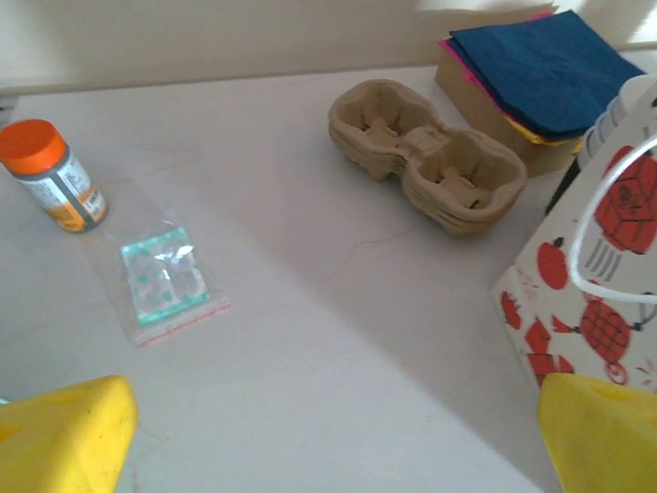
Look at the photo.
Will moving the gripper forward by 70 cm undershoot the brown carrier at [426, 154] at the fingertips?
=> No
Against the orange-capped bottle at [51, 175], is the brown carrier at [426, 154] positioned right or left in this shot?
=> Right
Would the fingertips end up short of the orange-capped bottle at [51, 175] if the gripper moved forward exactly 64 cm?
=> No
